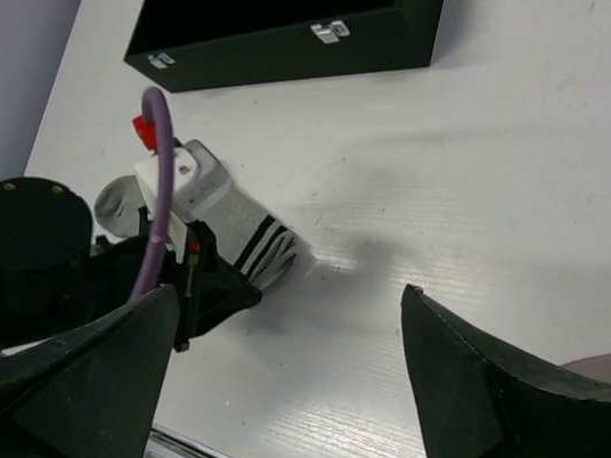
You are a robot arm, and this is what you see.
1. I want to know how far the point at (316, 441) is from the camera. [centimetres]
about 35.5 centimetres
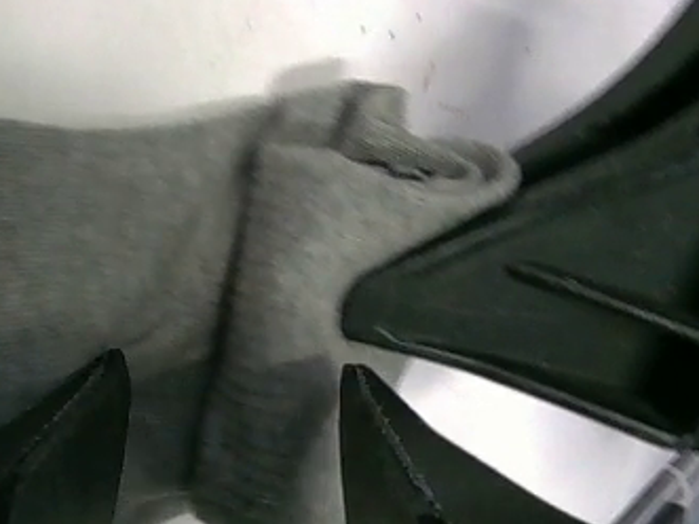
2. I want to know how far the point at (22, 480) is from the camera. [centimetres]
about 8.6 centimetres
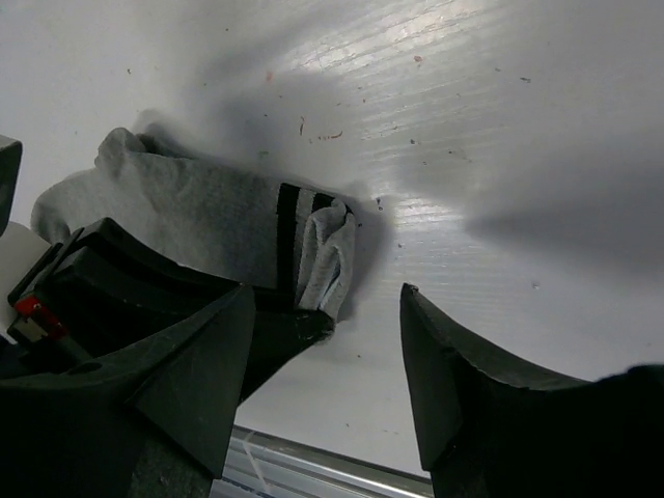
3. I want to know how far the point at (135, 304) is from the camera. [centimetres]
about 16.3 centimetres
